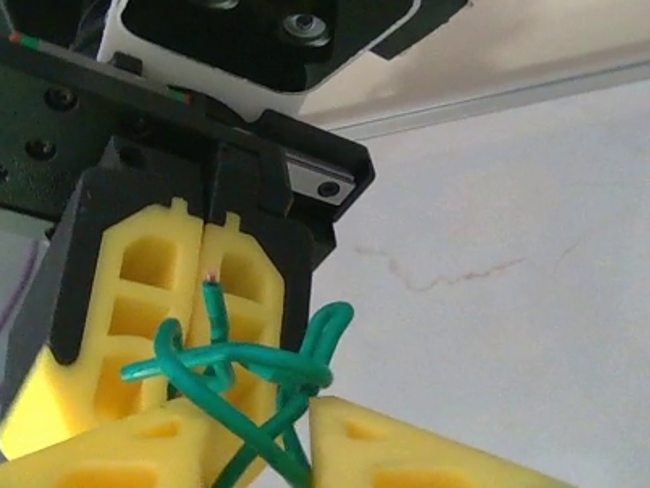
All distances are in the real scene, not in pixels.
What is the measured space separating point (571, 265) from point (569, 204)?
0.07 meters

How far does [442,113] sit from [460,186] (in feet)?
0.42

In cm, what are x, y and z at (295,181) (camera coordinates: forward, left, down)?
(16.5, 0.8, -1.6)

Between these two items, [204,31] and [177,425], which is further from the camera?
[204,31]

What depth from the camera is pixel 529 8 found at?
0.67 m

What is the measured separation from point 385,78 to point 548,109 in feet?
0.59

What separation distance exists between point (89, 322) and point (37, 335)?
0.040 feet

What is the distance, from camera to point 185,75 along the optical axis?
0.14m

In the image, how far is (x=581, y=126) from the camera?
587 millimetres

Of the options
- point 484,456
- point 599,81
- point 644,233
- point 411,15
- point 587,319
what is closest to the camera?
point 484,456

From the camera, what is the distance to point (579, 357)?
16.74 inches

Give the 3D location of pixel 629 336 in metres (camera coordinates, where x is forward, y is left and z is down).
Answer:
(0.430, -0.192, 0.058)

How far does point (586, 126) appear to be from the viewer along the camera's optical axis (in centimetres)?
58.6

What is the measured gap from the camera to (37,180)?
5.50 inches

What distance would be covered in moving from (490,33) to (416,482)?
0.68m

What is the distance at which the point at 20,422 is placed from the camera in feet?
0.37

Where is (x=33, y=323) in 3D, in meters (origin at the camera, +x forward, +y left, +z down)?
(0.119, 0.057, 0.016)

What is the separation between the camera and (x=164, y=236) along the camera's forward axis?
0.393 feet

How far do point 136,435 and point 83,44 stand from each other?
0.471 ft

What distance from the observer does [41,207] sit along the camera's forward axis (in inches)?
5.80

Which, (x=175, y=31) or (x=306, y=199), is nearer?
(x=175, y=31)

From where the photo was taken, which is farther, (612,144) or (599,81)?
(599,81)

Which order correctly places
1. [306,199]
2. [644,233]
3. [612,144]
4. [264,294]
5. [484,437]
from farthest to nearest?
1. [612,144]
2. [644,233]
3. [484,437]
4. [306,199]
5. [264,294]
